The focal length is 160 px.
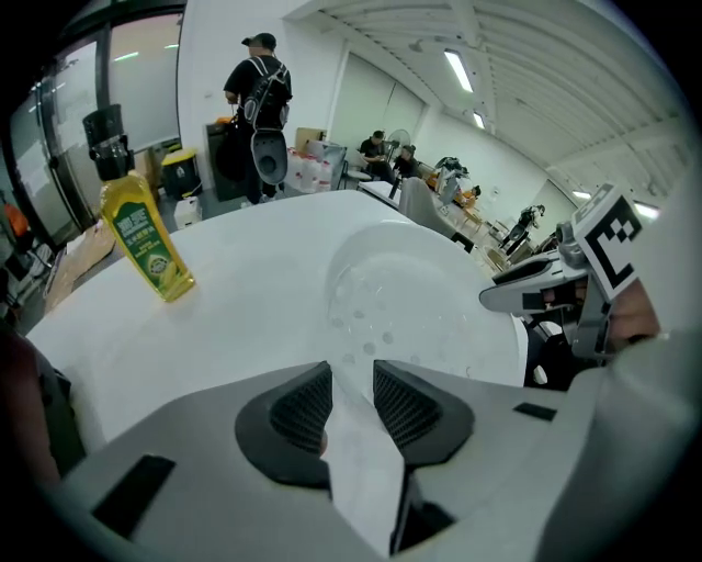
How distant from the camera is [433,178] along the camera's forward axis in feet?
15.906

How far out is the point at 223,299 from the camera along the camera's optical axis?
163 millimetres

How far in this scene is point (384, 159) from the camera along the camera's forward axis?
2.680 m

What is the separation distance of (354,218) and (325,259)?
147 mm

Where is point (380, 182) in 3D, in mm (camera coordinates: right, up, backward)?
(264, 927, -1422)

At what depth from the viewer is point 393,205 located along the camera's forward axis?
3.856ft

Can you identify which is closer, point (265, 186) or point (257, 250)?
point (257, 250)

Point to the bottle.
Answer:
[149,242]

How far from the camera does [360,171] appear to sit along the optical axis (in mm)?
2809

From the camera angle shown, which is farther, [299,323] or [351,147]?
[351,147]

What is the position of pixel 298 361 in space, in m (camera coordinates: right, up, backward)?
(-0.051, -0.078, -0.146)

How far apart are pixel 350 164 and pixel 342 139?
2.245 feet

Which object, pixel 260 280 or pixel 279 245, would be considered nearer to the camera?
pixel 260 280

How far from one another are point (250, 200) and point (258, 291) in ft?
5.499

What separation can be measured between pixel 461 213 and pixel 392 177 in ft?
9.490

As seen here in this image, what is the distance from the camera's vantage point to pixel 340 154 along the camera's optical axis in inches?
93.47

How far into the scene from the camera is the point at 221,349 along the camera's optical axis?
0.428 feet

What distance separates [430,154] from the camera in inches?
172.80
